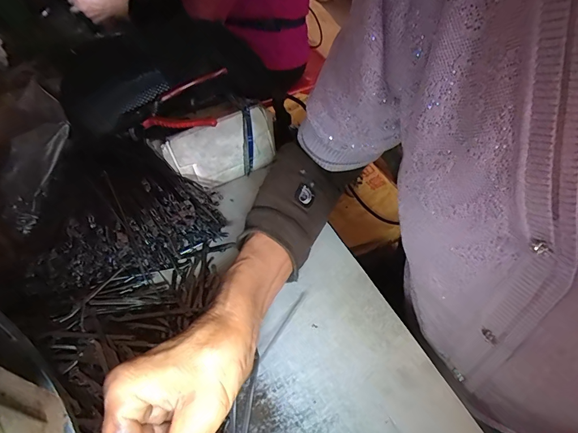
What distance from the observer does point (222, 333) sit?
226mm

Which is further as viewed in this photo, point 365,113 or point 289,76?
point 289,76

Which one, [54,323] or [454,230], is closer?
[454,230]

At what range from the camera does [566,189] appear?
16.9 cm

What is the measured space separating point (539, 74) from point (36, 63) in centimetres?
83.7

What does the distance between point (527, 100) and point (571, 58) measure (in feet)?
0.07

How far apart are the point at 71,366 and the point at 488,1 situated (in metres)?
0.38

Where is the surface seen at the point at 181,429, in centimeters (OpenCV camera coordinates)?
(-5.8, 11.5, 20.2)

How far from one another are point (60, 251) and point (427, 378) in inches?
13.50

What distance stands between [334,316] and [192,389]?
150 mm

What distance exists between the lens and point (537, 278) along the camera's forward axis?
0.20 m

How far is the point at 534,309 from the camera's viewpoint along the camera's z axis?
0.677ft

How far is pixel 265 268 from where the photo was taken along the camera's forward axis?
281mm

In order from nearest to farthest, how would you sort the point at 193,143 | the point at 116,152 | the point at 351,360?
1. the point at 351,360
2. the point at 193,143
3. the point at 116,152

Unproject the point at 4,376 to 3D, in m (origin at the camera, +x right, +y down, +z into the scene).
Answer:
(-0.099, 0.056, 0.130)

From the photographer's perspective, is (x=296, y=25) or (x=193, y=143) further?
(x=296, y=25)

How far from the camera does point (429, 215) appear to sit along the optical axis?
22.8 centimetres

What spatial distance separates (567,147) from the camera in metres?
0.16

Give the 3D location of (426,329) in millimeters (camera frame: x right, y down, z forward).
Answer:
(115, 95, 317)

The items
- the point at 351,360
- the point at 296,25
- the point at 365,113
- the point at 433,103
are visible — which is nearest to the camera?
the point at 433,103

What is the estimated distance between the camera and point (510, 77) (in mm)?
172

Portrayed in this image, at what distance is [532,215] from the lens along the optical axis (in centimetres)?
18.5

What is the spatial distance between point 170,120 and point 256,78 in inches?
21.12
